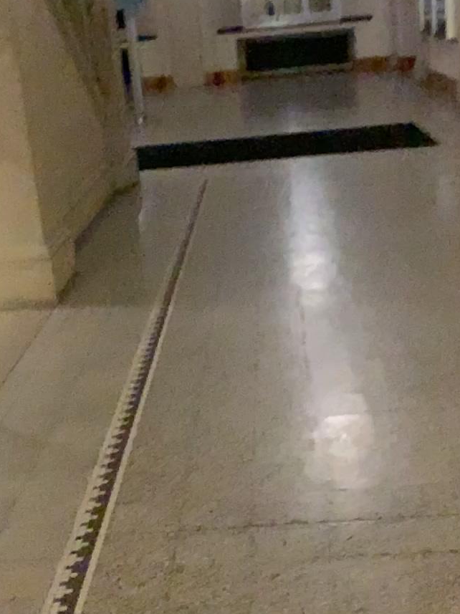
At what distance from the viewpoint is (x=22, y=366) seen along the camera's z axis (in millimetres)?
4533

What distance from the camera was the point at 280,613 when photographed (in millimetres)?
2589

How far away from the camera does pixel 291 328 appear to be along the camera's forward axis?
4660mm

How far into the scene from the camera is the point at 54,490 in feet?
11.1

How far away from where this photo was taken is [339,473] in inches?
130

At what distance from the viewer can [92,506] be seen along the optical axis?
10.6ft

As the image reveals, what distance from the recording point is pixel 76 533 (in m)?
3.08
